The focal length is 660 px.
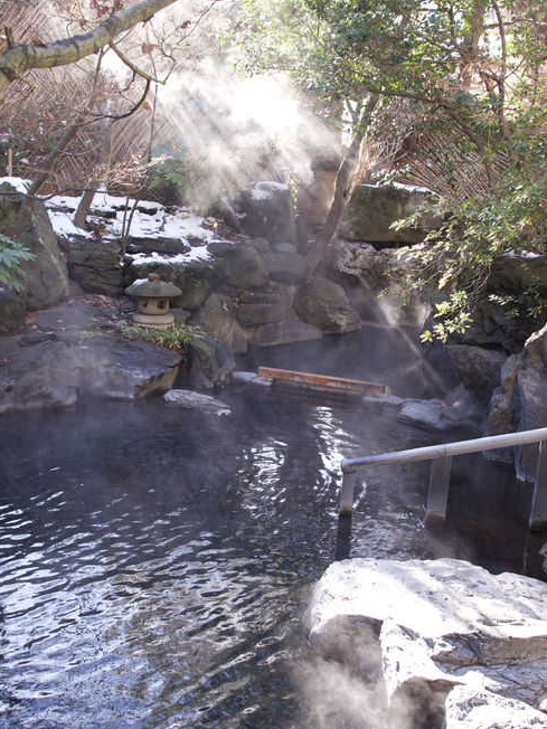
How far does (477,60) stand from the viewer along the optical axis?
25.5ft

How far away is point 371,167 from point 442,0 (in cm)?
742

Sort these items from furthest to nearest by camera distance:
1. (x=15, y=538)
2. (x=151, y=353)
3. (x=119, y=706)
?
(x=151, y=353), (x=15, y=538), (x=119, y=706)

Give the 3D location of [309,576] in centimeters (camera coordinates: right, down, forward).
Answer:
(29, 174, 545)

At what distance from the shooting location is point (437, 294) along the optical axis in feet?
39.4

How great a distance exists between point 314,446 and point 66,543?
4.03m

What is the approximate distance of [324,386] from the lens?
12.0 meters

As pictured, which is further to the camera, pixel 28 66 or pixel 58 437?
pixel 58 437

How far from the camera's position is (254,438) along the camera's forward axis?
909 centimetres

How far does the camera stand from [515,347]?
33.6 ft

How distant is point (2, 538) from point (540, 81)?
7.42 meters

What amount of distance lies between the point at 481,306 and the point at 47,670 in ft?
28.4

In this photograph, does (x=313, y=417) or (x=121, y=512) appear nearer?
(x=121, y=512)

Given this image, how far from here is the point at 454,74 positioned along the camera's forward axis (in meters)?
8.81

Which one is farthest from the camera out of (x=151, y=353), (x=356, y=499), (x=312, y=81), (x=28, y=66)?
(x=151, y=353)

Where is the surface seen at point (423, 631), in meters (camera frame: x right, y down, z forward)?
(0.91, 1.62, 4.06)

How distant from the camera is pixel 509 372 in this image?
923 cm

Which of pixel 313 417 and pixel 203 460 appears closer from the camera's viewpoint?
pixel 203 460

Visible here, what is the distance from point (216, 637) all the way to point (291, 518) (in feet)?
7.18

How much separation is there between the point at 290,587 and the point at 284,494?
198cm

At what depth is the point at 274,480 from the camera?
24.9 ft

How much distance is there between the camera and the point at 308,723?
374 centimetres

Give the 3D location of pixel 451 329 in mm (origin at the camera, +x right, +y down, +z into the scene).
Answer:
(2356, -468, 8846)
